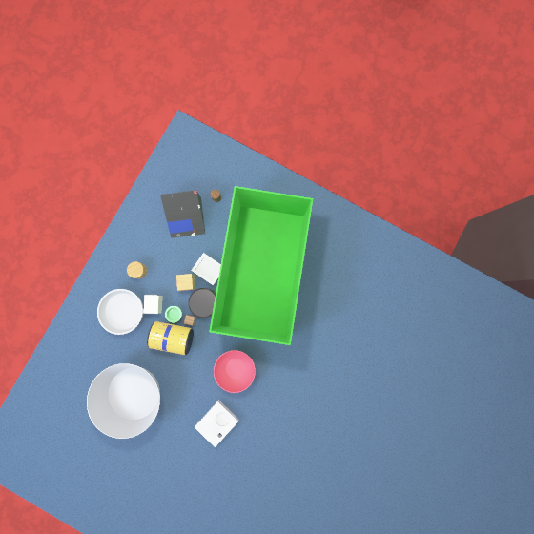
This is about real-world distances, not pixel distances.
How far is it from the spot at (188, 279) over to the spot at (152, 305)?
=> about 4.8 inches
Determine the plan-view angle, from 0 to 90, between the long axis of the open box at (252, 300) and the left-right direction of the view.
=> about 81°
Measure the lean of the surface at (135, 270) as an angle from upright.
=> about 89°
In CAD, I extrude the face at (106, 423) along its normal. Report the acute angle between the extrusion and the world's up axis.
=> about 75°
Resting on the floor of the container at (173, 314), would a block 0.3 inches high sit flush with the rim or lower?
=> yes
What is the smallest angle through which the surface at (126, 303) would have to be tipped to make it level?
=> about 0°
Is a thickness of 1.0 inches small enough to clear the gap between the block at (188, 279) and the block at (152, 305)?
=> yes
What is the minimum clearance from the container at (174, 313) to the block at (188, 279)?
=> about 1.8 inches
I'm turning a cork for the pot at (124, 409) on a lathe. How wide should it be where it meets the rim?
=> about 7.4 inches
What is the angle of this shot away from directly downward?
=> about 5°
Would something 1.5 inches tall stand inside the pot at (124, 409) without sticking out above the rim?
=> yes
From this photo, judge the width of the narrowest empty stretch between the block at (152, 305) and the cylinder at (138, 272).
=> about 2.1 inches
